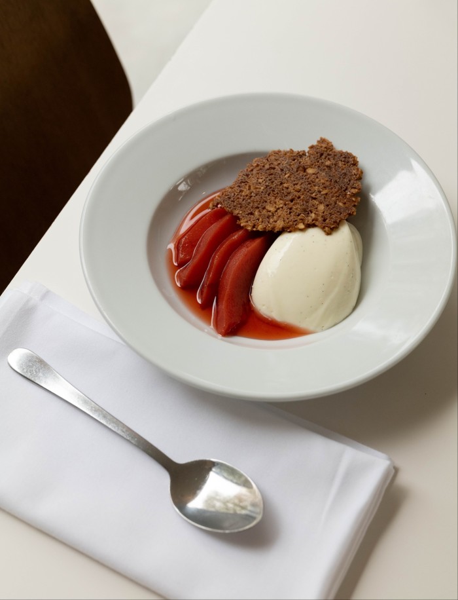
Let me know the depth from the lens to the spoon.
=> The z-distance from the camera to the spoon is 18.3 inches.
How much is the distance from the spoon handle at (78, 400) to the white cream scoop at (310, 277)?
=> The distance from the spoon handle at (78, 400) to the white cream scoop at (310, 277) is 6.4 inches.
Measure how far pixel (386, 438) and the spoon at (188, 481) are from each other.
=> The segment joining pixel (386, 438) and the spoon at (188, 481) has a length of 4.6 inches.
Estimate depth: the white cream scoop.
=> The white cream scoop appears at a camera distance of 20.8 inches.
